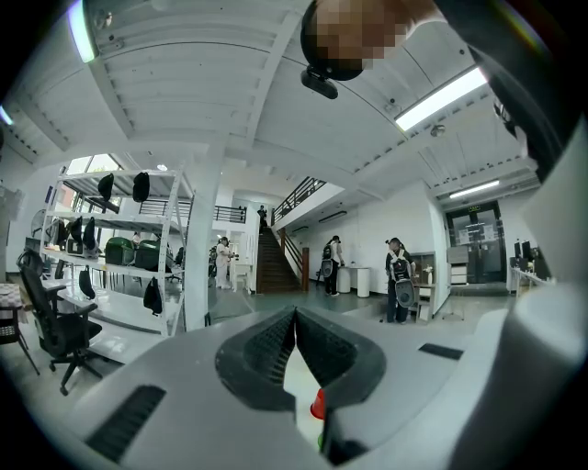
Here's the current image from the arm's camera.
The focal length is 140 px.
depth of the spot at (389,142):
1624 millimetres.
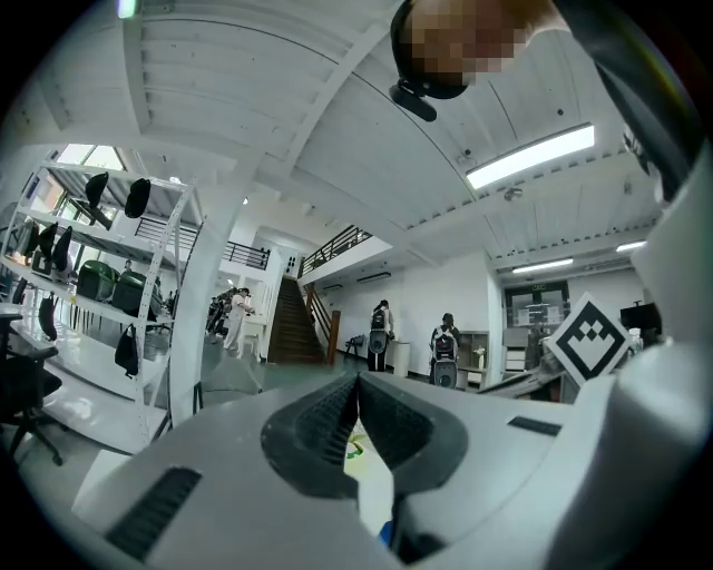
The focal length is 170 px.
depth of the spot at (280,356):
3168 millimetres.
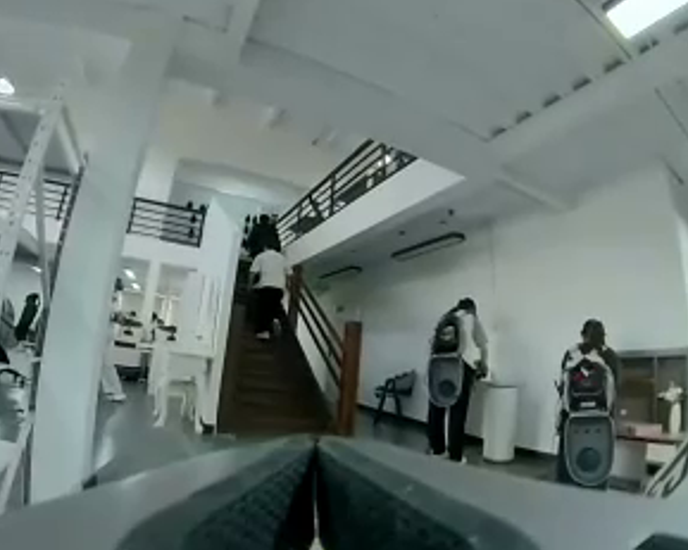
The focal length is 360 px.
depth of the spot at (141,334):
5545 millimetres.
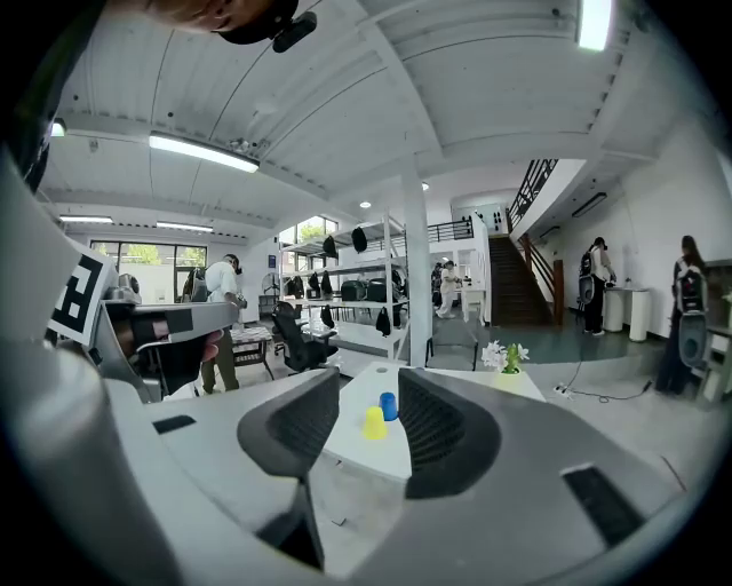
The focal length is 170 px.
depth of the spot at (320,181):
2529 millimetres.
